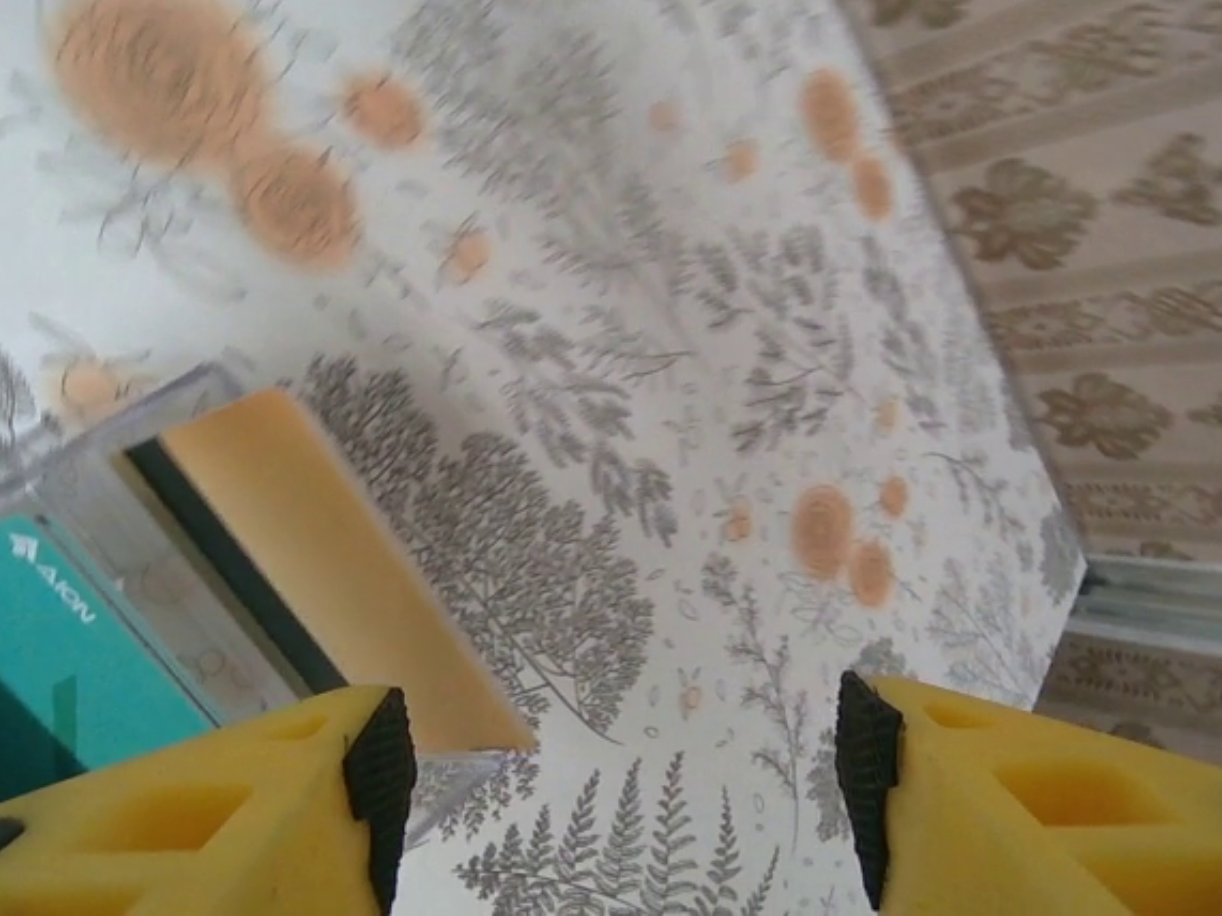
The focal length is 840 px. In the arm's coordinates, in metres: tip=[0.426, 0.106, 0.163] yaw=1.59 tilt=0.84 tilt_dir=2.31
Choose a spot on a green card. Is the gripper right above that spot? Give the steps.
Green card: pixel (22, 638)
Spot straight below the gripper: (329, 618)
Error right in the image ≈ -0.048 m
Error up in the image ≈ 0.001 m
Image right, in the arm's axes = (cos(yaw), sin(yaw)) = (cos(1.59), sin(1.59)) = (-0.019, 1.000)
Image up, in the arm's axes = (-sin(yaw), cos(yaw)) = (-1.000, -0.019)
Move = error right × image right + error up × image up = -0.048 × (-0.019, 1.000) + 0.001 × (-1.000, -0.019) = (0.000, -0.048) m
Target = tip + move = (0.426, 0.106) + (0.000, -0.048) = (0.426, 0.058) m
Length of the move = √(0.000² + (-0.048)²) = 0.048 m
Lined up (within 0.02 m)? 0.048 ≥ 0.02, so no
